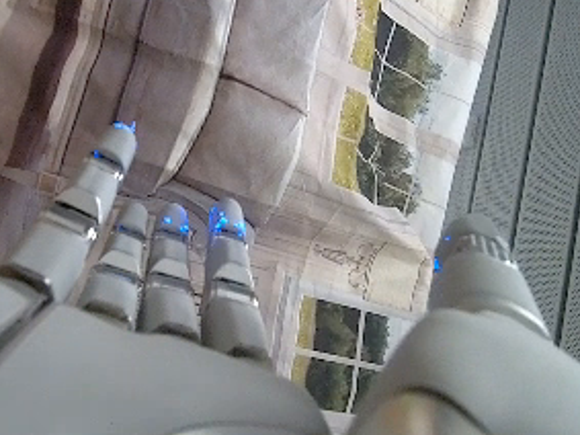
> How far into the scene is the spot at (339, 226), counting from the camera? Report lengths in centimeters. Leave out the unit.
75.5
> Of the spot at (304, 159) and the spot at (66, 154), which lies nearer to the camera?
spot at (66, 154)
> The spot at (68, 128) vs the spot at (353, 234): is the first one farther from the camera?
no
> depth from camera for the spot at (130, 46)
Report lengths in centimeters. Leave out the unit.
60.1
